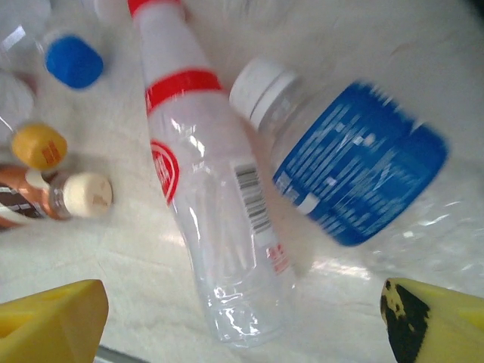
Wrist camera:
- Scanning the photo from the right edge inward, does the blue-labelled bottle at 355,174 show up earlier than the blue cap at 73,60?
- yes
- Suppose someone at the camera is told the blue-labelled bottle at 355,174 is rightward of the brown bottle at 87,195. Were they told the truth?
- yes
